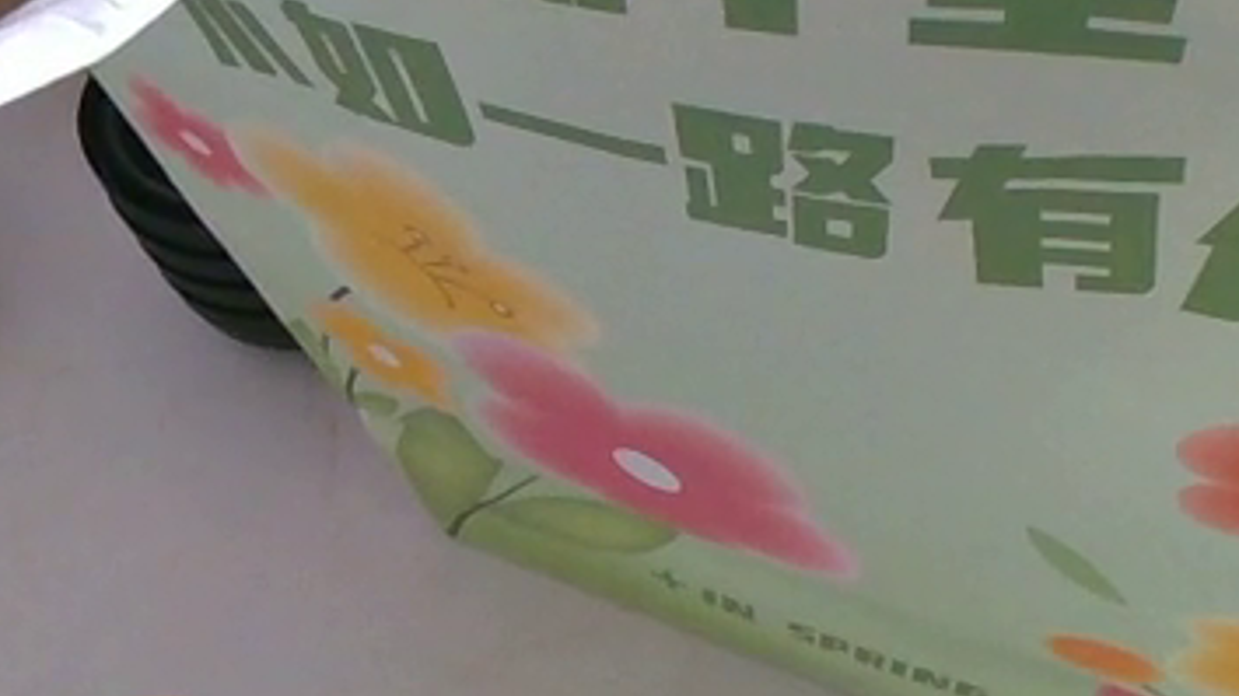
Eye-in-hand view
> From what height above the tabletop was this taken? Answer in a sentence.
The lens's height over the tabletop is 281mm.
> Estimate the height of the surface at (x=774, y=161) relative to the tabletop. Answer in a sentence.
Measured up from the tabletop, the surface at (x=774, y=161) is at 181mm.
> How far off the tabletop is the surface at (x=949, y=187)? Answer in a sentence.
The surface at (x=949, y=187) is 184mm above the tabletop.
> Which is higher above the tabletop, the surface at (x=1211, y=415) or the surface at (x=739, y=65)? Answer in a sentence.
Of the surface at (x=1211, y=415) and the surface at (x=739, y=65), the surface at (x=739, y=65) is higher.
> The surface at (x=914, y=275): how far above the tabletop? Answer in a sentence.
Relative to the tabletop, the height of the surface at (x=914, y=275) is 168mm.
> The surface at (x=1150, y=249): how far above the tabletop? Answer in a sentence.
Relative to the tabletop, the height of the surface at (x=1150, y=249) is 182mm.
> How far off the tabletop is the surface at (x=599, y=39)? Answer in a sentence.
Measured up from the tabletop, the surface at (x=599, y=39) is at 193mm.
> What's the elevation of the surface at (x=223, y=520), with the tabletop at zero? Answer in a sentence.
Measured up from the tabletop, the surface at (x=223, y=520) is at 0mm.
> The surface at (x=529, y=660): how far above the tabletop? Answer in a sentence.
Measured up from the tabletop, the surface at (x=529, y=660) is at 0mm.
